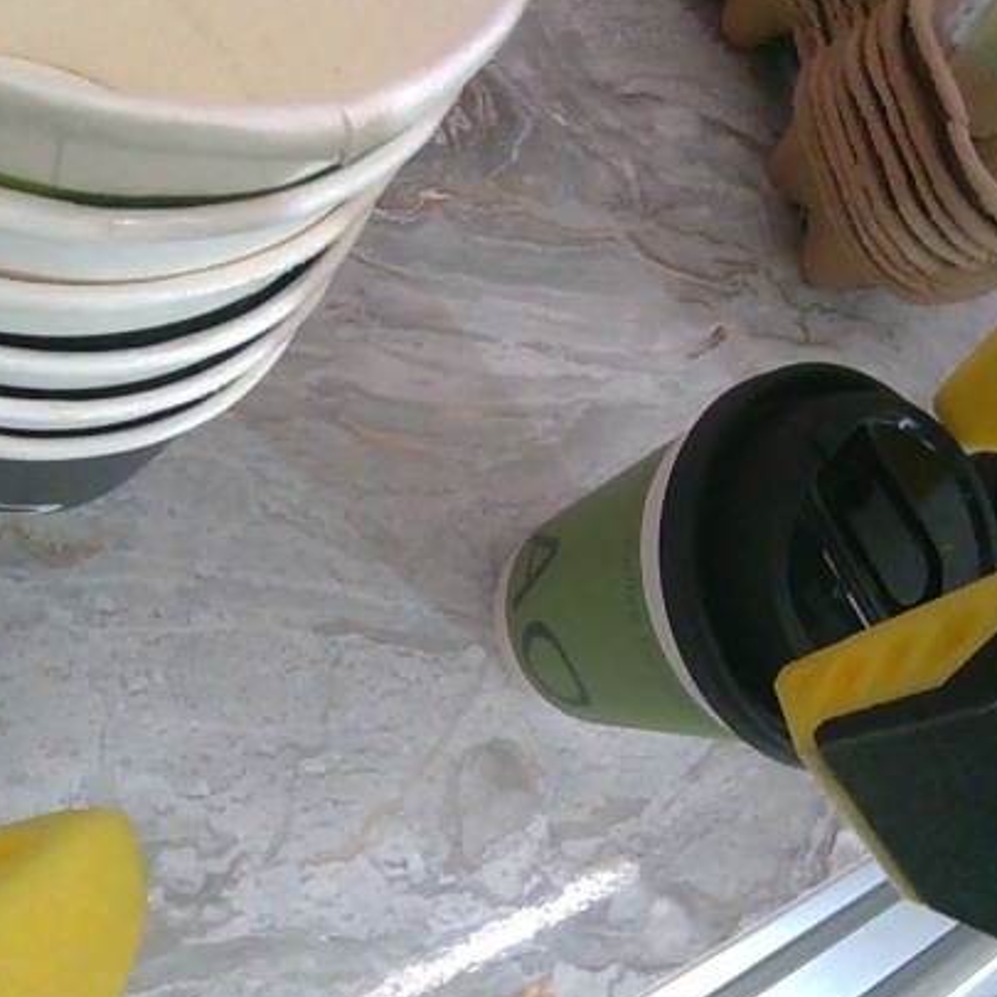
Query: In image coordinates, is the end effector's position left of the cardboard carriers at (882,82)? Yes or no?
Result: yes
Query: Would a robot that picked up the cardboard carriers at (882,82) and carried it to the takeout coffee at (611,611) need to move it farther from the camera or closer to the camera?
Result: closer
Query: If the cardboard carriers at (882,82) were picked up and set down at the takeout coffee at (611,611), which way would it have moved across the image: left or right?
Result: left
